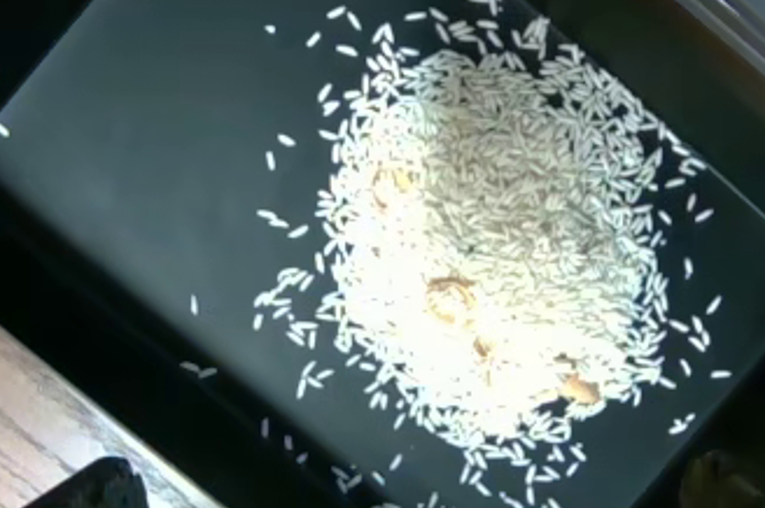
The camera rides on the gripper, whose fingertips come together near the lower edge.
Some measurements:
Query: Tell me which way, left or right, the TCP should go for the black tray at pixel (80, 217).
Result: left
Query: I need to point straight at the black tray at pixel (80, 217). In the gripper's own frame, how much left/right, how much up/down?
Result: left 4.2 in, then down 1.3 in
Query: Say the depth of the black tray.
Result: 9.8 in
